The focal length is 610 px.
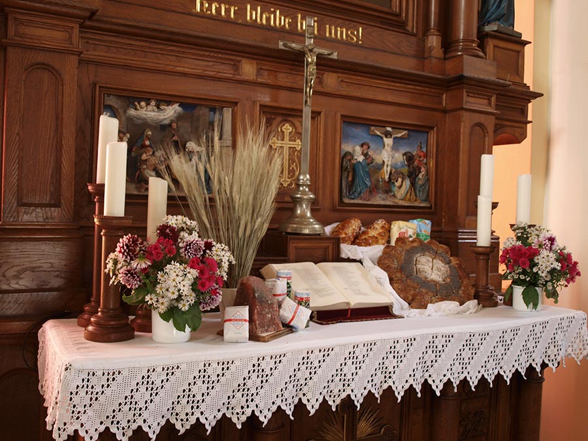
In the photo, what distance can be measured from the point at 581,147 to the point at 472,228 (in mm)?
1881

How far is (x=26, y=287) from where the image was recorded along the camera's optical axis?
3061 mm

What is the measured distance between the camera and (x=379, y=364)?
2.89 meters

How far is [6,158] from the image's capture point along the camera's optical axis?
3.04 m

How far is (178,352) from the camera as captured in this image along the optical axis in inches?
95.2

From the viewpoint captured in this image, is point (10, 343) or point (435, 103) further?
point (435, 103)

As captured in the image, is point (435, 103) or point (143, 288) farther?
point (435, 103)

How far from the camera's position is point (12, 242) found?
305 centimetres

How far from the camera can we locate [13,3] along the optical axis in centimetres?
302

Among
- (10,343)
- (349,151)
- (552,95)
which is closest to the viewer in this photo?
(10,343)

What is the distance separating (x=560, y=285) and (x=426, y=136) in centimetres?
150

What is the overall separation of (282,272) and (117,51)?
162 centimetres

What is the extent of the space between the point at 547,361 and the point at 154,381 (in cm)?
234

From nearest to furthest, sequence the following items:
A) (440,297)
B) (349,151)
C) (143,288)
(143,288), (440,297), (349,151)

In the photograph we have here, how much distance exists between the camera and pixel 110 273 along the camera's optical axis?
2.51m

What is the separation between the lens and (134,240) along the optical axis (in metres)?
2.50

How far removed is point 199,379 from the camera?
242 centimetres

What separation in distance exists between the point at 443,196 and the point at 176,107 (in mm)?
2151

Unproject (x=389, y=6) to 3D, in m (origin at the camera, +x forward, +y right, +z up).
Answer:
(4.59, 0.72, 1.61)

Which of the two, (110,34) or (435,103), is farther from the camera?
(435,103)

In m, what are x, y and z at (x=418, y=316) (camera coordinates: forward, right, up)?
(3.41, 0.70, -0.54)

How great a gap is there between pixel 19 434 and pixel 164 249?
4.49ft

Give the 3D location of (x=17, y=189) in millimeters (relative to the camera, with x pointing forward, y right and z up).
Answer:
(3055, -1382, 154)
